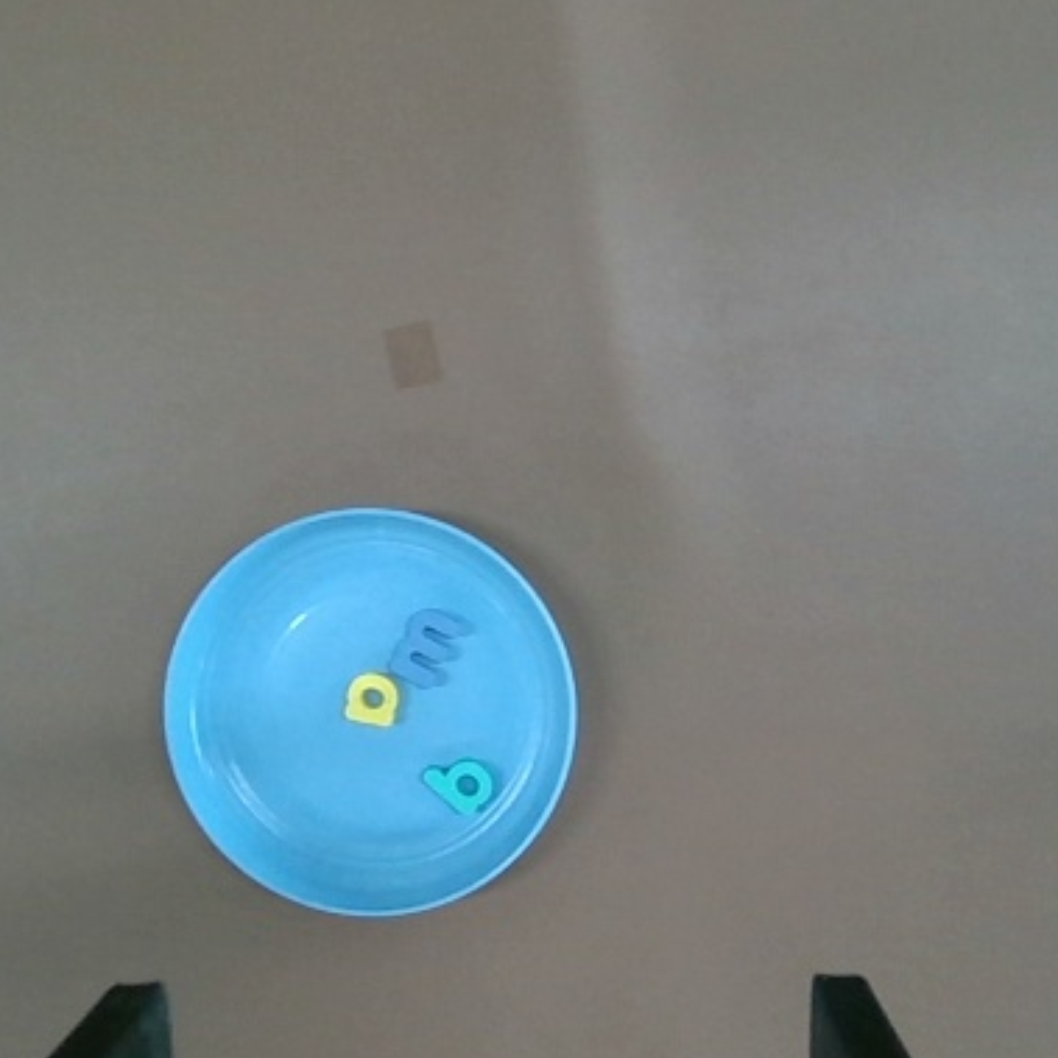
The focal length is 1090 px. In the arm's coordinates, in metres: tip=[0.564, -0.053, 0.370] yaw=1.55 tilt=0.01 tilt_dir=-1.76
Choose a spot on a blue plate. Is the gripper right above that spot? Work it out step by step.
Blue plate: at (361, 816)
Where the gripper would land: (551, 655)
Offset right in the picture ≈ -0.097 m
Offset up in the picture ≈ -0.082 m
Picture right, in the arm's axes = (cos(yaw), sin(yaw)) = (cos(1.55), sin(1.55)) = (0.021, 1.000)
Picture up, in the arm's axes = (-sin(yaw), cos(yaw)) = (-1.000, 0.021)
Move = offset right × picture right + offset up × picture up = -0.097 × (0.021, 1.000) + (-0.082) × (-1.000, 0.021) = (0.080, -0.099) m
Target = tip + move = (0.564, -0.053) + (0.080, -0.099) = (0.644, -0.152) m
Distance to move = √(0.080² + (-0.099)²) = 0.127 m
Lined up (within 0.02 m)? 0.127 ≥ 0.02, so no
